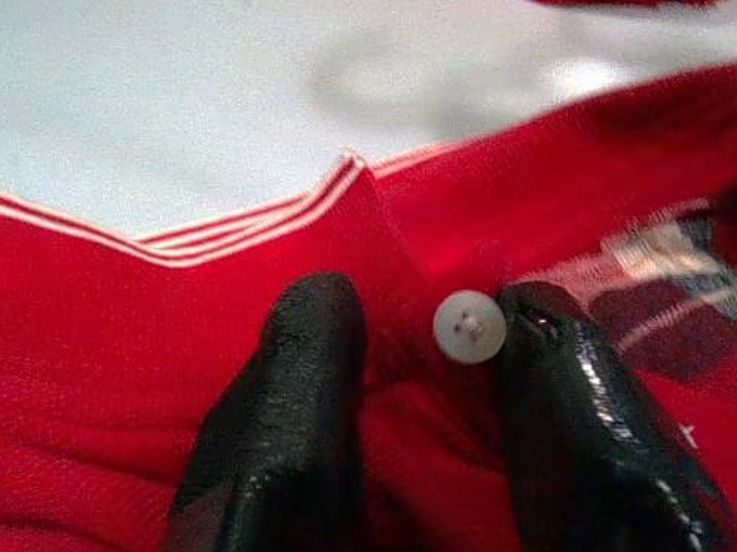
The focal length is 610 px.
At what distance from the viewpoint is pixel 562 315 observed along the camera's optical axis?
0.081 m

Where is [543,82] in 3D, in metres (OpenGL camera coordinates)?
(0.063, 0.070, -0.215)

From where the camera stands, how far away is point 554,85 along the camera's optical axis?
21.3 centimetres

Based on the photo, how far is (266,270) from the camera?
120 millimetres

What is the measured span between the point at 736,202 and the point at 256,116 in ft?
0.481

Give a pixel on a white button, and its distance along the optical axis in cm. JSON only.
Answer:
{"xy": [467, 327], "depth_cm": 8.8}

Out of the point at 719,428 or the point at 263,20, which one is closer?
the point at 719,428

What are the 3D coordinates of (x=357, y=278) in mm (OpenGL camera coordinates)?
(-2, 0, -108)

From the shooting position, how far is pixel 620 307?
11.0 cm

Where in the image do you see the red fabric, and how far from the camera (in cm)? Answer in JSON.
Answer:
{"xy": [67, 352], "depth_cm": 10.0}

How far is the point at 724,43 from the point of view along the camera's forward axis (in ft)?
0.755

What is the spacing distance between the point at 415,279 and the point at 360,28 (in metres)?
0.181

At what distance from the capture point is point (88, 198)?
177mm

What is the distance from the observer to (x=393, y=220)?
112 millimetres

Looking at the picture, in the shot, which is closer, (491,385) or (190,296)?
(491,385)

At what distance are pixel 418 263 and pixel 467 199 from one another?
2.9cm

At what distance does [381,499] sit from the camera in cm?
8.8
